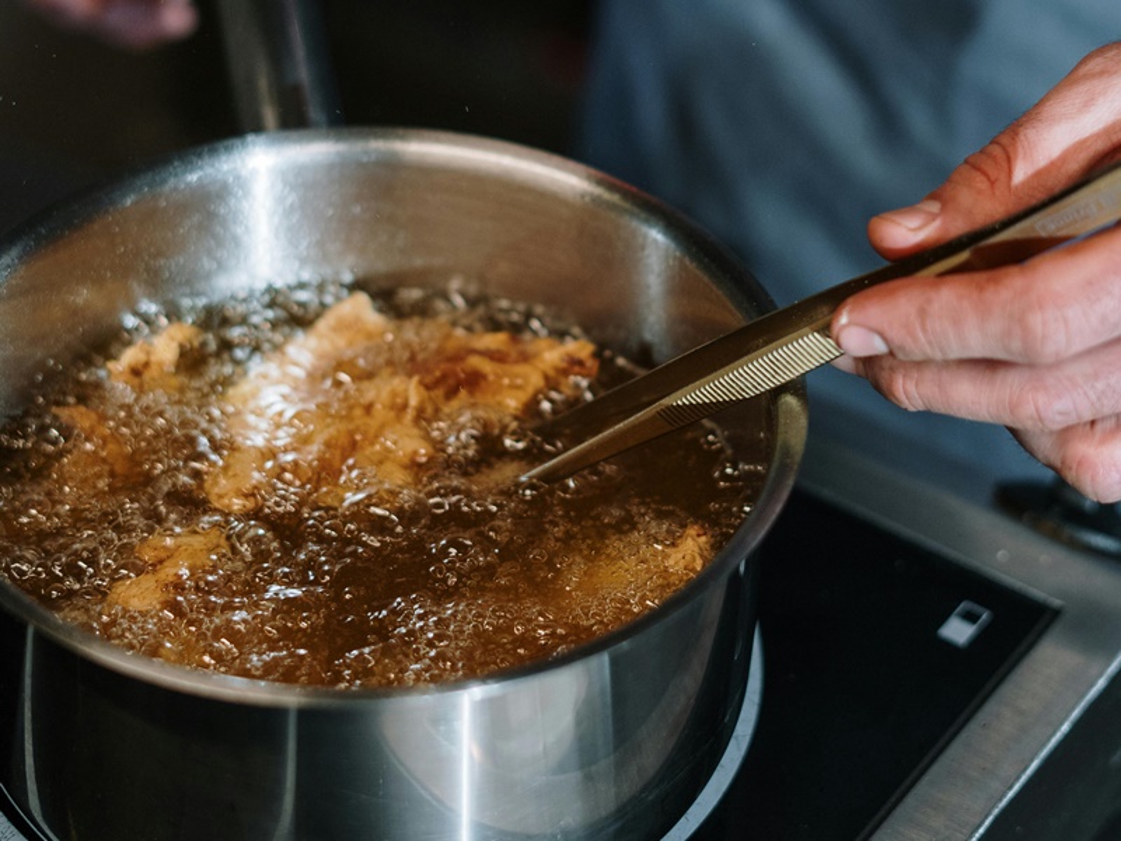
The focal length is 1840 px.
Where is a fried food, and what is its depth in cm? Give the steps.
Position in the image: (374, 405)
Opposite edges: (209, 475), (590, 344)
Size in the image = √((590 - 209)² + (475 - 344)²) = 403 px
Physical size ≈ 9.5 cm
Depth = focal length × physical size / size in the image = 1840 × 9.5 / 403 = 43.4 cm
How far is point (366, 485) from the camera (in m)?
0.402
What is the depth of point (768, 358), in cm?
35.8
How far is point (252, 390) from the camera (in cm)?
43.4
